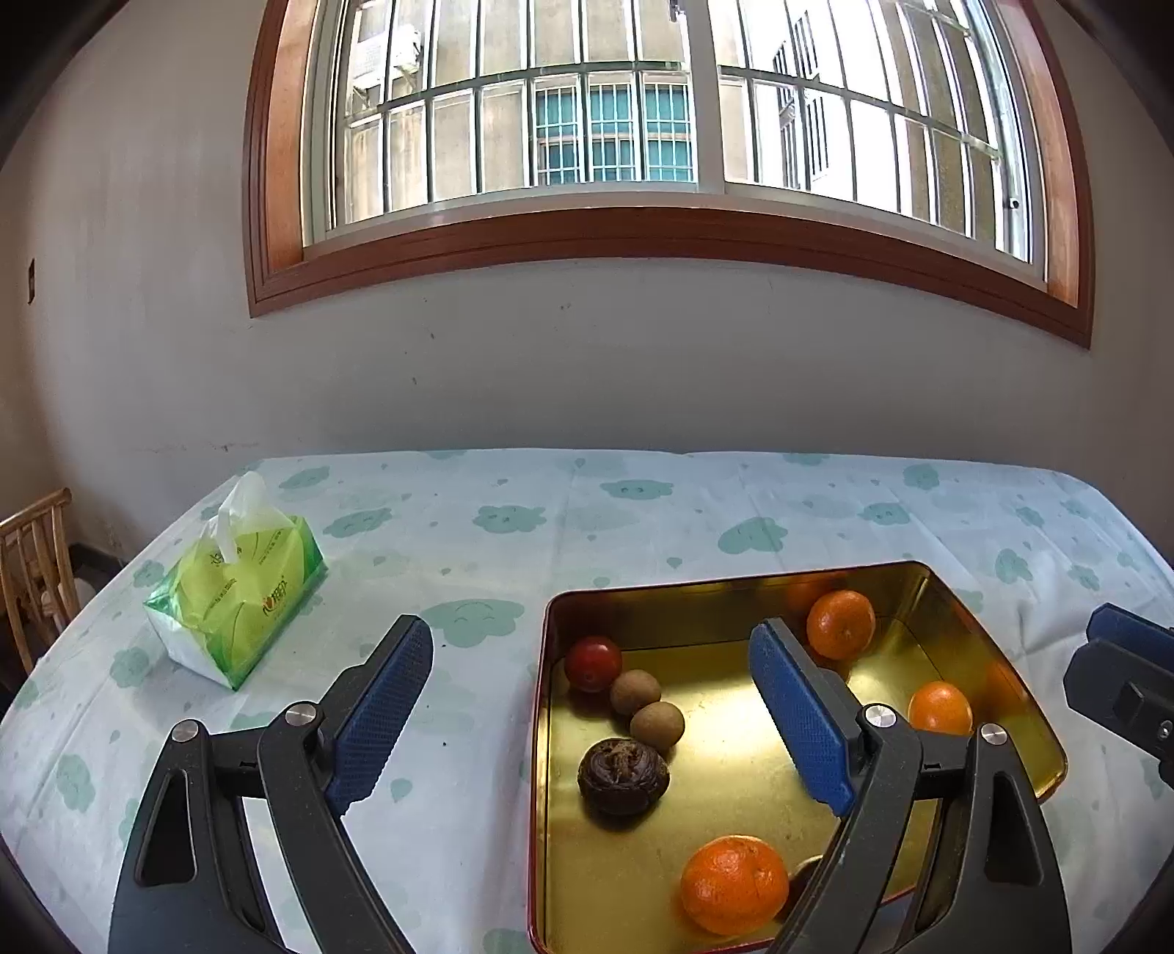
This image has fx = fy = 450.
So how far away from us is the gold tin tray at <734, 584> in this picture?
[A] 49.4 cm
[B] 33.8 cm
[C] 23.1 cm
[C]
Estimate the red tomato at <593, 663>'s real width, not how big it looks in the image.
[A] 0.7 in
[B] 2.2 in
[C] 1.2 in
[C]
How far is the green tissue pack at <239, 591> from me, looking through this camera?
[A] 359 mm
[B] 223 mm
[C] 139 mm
[B]
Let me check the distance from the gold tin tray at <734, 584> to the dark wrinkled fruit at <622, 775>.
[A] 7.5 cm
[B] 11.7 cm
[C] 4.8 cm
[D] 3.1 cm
[B]
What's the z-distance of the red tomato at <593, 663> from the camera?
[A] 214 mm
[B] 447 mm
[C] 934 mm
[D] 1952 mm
[A]
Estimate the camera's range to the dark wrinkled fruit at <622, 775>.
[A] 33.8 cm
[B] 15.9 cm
[B]
